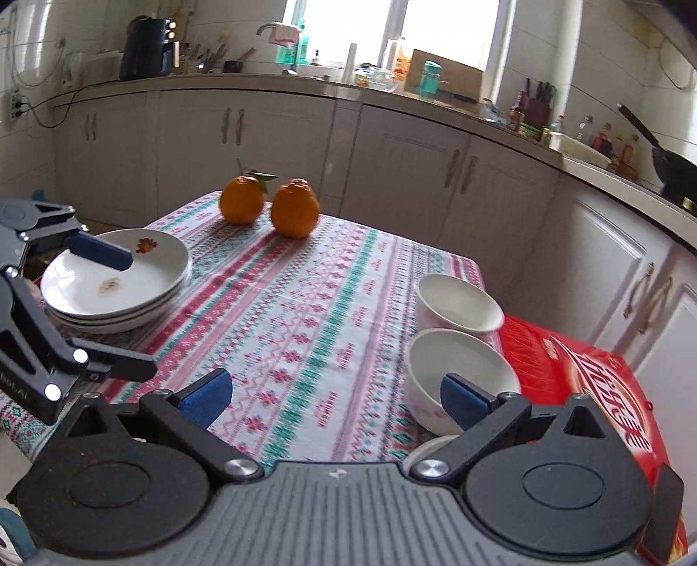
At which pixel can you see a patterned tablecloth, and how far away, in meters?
(305, 305), 0.380 meters

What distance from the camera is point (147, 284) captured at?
34.2 cm

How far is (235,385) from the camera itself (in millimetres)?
265

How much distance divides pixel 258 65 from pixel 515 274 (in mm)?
1559

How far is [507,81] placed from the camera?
1146 mm

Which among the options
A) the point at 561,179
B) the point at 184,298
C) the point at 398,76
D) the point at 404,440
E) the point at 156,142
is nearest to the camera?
the point at 404,440

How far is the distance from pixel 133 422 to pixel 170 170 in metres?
1.41

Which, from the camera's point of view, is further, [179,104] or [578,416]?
[179,104]

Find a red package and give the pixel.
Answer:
[580, 392]

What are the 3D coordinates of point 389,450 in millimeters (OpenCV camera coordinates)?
(42, 122, 239)

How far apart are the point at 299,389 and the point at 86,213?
1847mm

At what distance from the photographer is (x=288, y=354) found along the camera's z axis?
12.25 inches

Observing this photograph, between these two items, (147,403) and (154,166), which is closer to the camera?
(147,403)

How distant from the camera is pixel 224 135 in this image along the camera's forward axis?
1.07 metres

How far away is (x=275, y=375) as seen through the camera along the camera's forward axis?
0.28 metres

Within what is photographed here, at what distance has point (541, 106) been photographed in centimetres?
108.2

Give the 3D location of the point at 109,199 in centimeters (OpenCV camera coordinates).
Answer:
(-116.2, -50.8, 130.5)

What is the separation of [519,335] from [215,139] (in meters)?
1.20

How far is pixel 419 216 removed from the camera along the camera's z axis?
1129 millimetres
